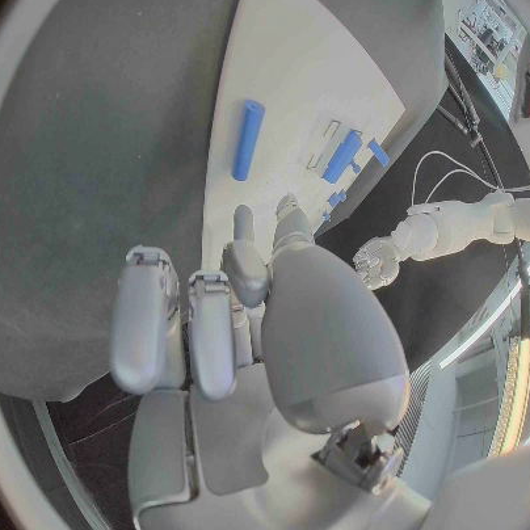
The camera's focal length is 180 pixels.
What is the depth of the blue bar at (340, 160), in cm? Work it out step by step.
Actual span ≈ 6.1 cm
Endpoints: (327, 181), (357, 135)
Span in the image = √((357 − 327)² + (181 − 135)²) = 55 px
Distance = focal length × actual span ÷ span in the image = 180 × 6.1 ÷ 55 = 20.0 cm
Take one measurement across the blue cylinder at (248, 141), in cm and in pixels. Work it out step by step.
Actual span ≈ 4.8 cm
Endpoints: (241, 180), (255, 103)
Span in the image = √((255 − 241)² + (180 − 103)²) = 78 px
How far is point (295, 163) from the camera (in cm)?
19.3
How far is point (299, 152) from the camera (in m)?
0.182
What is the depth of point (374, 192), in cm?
72.1
